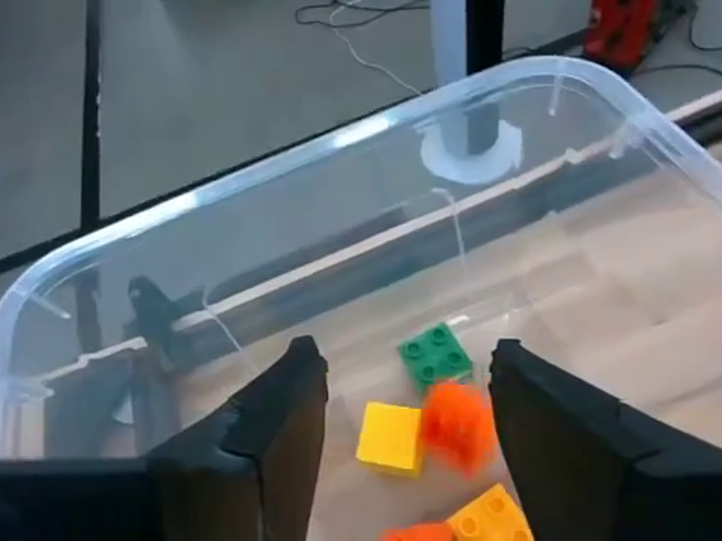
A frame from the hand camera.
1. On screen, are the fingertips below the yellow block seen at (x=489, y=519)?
No.
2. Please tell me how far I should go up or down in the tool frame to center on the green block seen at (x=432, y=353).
Down by 8.0 cm.
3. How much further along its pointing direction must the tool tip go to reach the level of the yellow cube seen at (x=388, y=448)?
Around 10.2 cm.
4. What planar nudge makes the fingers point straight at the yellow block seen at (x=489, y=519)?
Right by 4.8 cm / down by 12.9 cm.
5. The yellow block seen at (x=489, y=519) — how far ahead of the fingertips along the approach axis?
Around 7.8 cm.
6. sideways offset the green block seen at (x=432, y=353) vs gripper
Right by 2.7 cm.
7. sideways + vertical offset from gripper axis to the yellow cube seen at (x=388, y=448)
Right by 0.1 cm / down by 10.9 cm.
